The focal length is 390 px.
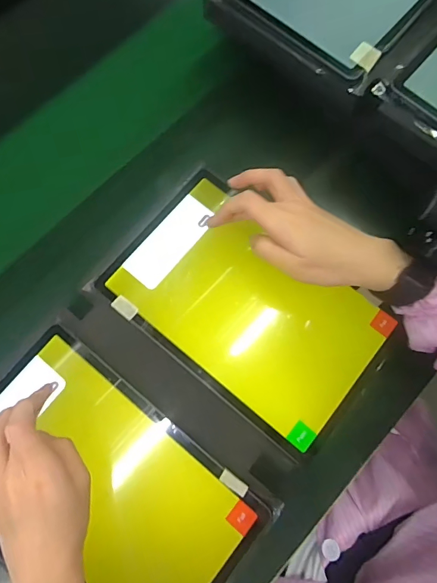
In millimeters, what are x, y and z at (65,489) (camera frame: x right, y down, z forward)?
(-108, 139, 278)

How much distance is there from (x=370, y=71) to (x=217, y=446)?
360 mm

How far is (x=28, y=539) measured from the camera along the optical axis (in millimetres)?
266

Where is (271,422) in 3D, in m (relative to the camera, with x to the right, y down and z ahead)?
(0.047, 0.115, 0.345)

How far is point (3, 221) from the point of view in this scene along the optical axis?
0.483 m

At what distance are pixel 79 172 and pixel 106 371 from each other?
28.3 centimetres

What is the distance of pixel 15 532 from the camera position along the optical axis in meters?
0.270

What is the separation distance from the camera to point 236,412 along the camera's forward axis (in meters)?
0.349

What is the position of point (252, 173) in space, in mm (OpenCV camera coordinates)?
(28, -100, 333)

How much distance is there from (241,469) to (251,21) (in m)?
0.412

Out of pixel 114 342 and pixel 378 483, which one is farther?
pixel 378 483

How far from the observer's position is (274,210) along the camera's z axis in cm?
30.7

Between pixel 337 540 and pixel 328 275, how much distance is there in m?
0.297

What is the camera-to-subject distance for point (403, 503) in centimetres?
41.9

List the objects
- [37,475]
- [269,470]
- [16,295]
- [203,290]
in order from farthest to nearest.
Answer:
[16,295]
[203,290]
[269,470]
[37,475]

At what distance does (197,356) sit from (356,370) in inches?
5.65

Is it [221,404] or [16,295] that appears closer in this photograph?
[221,404]

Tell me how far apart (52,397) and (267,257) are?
0.730 feet

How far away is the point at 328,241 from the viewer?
30.2 centimetres

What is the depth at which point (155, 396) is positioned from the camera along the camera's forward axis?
13.85 inches

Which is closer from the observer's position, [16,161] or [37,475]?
[37,475]

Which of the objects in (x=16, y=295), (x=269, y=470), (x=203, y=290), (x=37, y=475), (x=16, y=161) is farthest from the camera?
(x=16, y=161)

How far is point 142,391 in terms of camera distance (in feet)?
1.154
